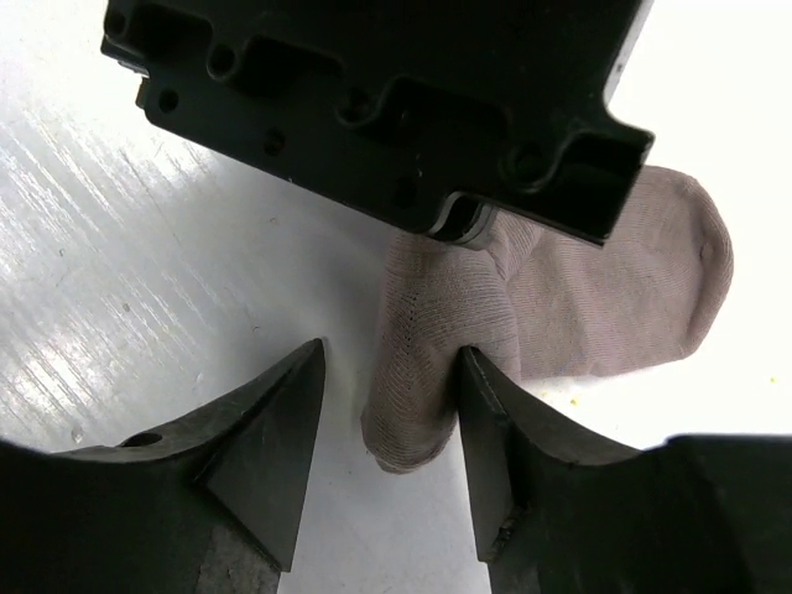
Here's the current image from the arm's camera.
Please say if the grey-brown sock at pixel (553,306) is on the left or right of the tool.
right

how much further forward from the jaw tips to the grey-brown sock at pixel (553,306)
1.0 inches

